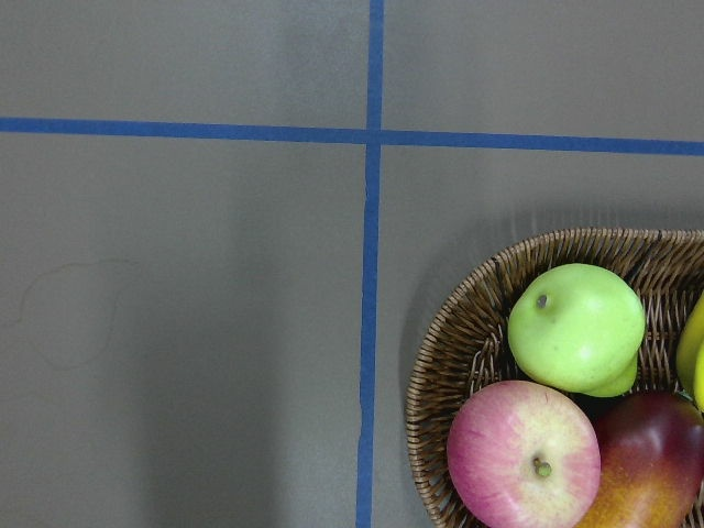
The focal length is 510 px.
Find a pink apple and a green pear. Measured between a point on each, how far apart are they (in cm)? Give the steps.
Pink apple: at (525, 455), depth ~ 26.9 cm
Green pear: at (578, 326), depth ~ 28.0 cm
Difference across the image ~ 7.5 cm
Depth difference = 28.0 - 26.9 = 1.1 cm
Straight-line distance = sqrt(difference across the image**2 + depth difference**2) = sqrt(7.5**2 + 1.1**2) = 7.6 cm
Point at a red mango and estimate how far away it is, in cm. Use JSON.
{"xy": [649, 463], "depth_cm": 27.8}
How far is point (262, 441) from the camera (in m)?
0.337
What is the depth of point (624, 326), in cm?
27.4
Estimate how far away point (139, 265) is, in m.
0.339
